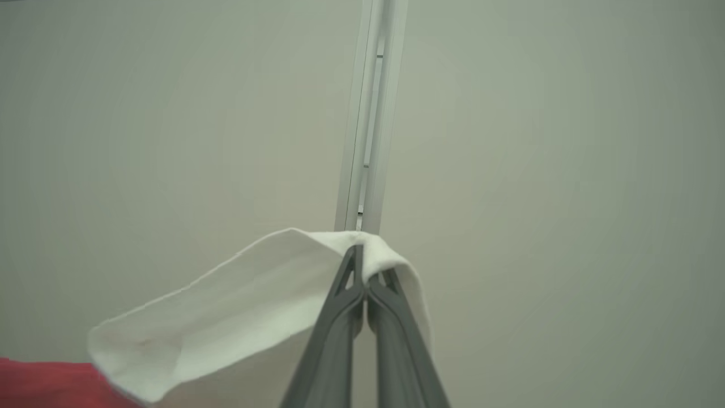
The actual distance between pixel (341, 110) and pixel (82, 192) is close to 49.0 cm.
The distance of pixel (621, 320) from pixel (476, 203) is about 25.4 cm.
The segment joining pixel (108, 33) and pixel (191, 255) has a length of 41.0 cm.
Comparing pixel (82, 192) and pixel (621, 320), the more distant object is pixel (82, 192).
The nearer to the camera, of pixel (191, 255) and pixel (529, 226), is pixel (529, 226).
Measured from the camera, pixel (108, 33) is 45.8 cm away.
